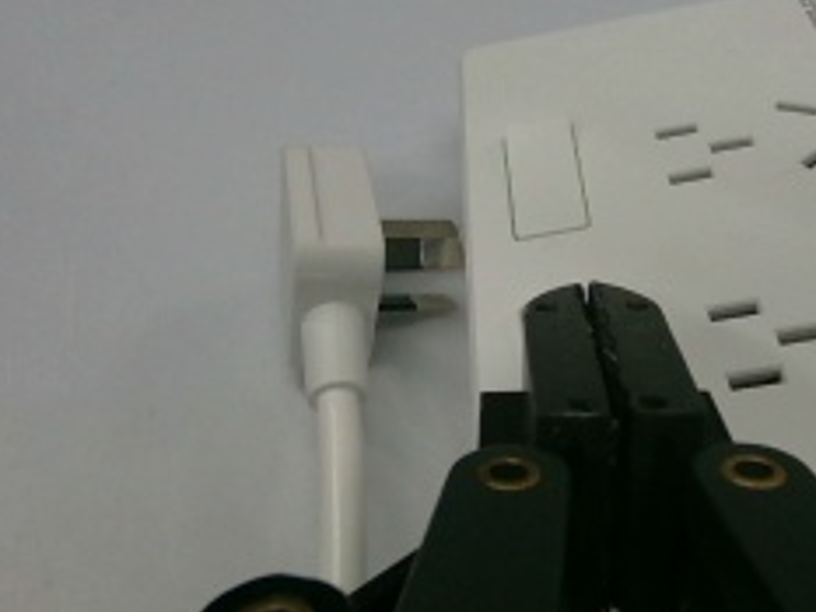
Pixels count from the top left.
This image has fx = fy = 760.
<question>The arm nudges the power strip directly toward the rectangular switch. In which image direction does the power strip move, right or left?</question>
<answer>left</answer>
<question>In a mirror-image copy of this photo, is the white plug to the right or left of the power strip?</question>
<answer>right</answer>
